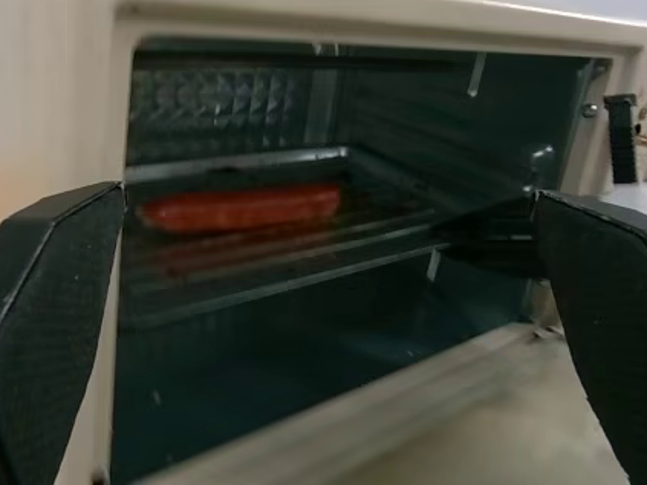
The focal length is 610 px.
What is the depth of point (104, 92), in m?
0.146
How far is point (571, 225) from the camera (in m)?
0.091
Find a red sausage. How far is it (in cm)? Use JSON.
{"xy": [237, 207], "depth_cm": 35.6}
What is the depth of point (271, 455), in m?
0.240
